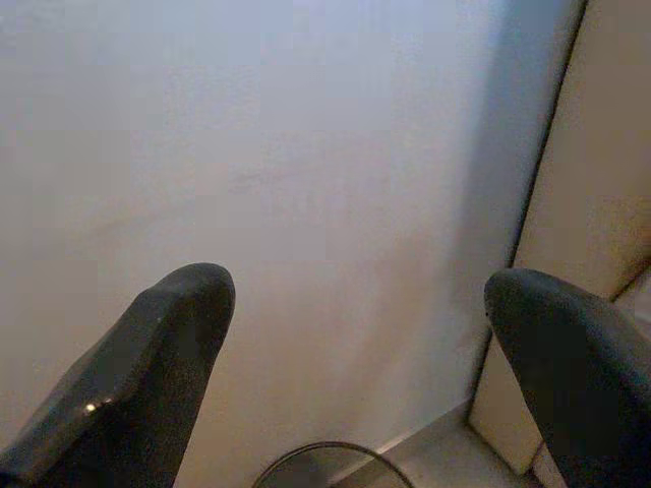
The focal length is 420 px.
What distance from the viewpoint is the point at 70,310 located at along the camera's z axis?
357 mm

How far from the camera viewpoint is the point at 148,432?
6.4 cm

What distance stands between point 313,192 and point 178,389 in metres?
0.35

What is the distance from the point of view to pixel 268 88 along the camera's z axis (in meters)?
0.34

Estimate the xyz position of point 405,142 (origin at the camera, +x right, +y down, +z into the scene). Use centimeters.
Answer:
(8.0, -10.6, 43.7)

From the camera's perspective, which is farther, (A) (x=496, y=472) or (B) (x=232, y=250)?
(A) (x=496, y=472)

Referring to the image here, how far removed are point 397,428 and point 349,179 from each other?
22.71 inches

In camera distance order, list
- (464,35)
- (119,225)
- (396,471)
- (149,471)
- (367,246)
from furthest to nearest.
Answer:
(396,471) > (367,246) > (464,35) > (119,225) > (149,471)

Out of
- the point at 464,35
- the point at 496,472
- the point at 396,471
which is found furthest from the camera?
the point at 496,472

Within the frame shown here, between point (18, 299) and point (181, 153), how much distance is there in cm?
17.8

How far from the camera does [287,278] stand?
1.501 feet

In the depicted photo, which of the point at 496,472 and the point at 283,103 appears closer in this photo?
the point at 283,103

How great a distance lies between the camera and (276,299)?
0.47 meters

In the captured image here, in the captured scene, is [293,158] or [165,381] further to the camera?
[293,158]

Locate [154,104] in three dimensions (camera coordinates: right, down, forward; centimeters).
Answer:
(-12.9, -10.3, 30.3)

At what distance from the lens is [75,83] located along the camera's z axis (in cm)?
27.4

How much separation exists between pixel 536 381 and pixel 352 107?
1.114 feet

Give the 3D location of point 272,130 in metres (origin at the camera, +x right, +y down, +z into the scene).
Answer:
(-0.050, -0.098, 0.359)

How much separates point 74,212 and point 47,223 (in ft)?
0.07

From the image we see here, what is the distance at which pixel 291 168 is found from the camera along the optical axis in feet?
1.27

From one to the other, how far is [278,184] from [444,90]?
0.653 ft

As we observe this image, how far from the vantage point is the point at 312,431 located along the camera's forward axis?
25.56 inches

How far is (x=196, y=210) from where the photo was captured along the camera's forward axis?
1.195ft
